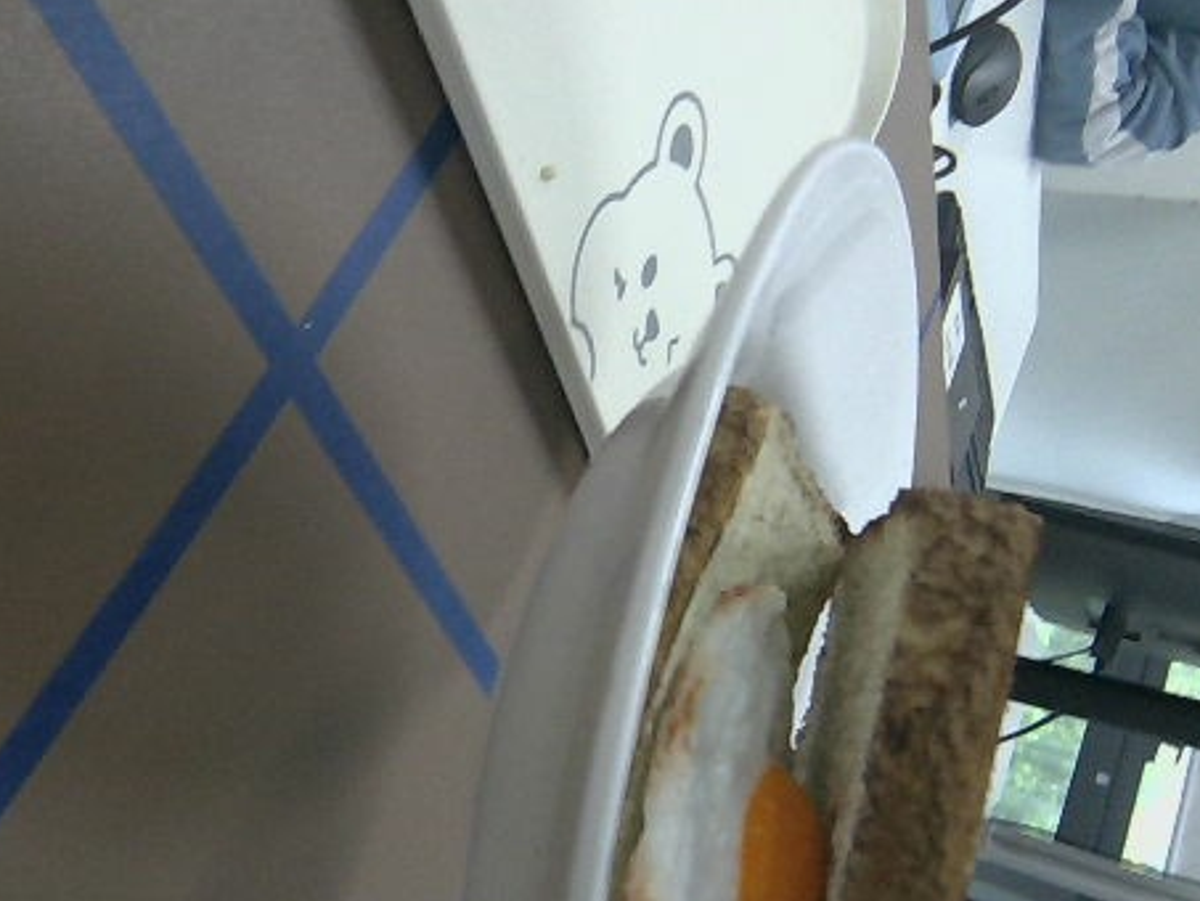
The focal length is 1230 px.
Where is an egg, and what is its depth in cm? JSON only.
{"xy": [721, 881], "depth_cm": 13.1}
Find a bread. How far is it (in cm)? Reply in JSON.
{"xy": [915, 677], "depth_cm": 13.7}
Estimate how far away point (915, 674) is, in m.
0.137
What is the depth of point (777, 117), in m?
0.451
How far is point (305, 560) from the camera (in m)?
0.268
